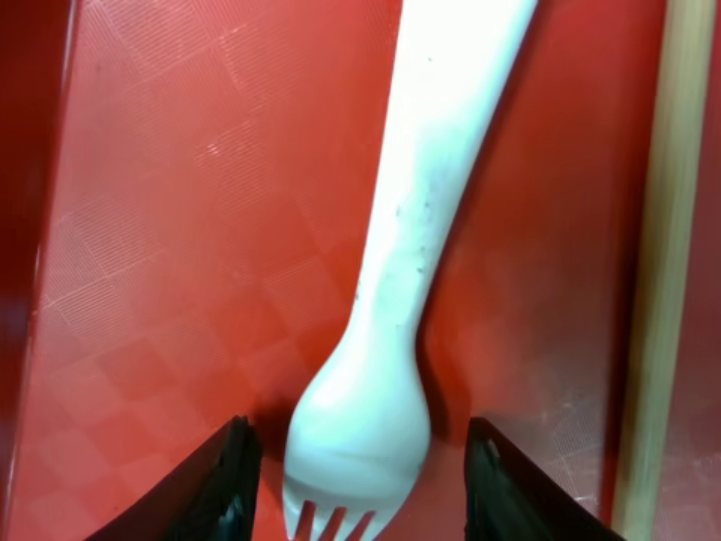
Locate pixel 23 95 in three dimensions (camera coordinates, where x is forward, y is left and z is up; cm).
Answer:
(7.5, 5.2, 2.7)

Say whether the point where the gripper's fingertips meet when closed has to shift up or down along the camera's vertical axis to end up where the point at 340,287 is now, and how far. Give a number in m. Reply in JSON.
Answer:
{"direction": "up", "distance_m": 0.031}

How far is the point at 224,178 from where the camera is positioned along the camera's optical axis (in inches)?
3.30

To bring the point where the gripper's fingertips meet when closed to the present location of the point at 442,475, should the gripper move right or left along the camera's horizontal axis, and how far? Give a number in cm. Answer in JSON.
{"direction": "right", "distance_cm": 1.8}

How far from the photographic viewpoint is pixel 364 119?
0.08 m

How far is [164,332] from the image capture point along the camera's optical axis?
3.69 inches

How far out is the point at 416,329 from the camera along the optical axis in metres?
0.09

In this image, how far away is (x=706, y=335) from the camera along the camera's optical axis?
0.09 m

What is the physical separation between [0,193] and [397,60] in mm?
67

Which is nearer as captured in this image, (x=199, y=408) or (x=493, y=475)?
(x=493, y=475)

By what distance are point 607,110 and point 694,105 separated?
13 mm

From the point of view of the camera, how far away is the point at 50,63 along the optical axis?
0.249ft

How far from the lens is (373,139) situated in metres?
0.08

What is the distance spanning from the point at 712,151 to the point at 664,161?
11 millimetres

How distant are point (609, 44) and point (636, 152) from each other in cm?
1.8

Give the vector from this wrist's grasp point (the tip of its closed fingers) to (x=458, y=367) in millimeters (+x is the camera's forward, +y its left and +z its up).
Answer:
(0, -20, 15)

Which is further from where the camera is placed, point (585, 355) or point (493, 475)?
point (585, 355)

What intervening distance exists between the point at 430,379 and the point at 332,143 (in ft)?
0.16

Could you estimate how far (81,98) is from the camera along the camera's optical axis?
0.261 ft

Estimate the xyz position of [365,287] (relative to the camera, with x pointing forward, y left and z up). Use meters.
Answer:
(0.086, -0.001, -0.003)

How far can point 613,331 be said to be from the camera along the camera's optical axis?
0.09 metres

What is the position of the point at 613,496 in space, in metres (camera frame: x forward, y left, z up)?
(0.105, -0.055, -0.050)

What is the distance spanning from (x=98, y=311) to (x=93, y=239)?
0.01 m

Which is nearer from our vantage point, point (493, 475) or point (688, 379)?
point (493, 475)

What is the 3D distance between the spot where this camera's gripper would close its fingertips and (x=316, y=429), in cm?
1.0
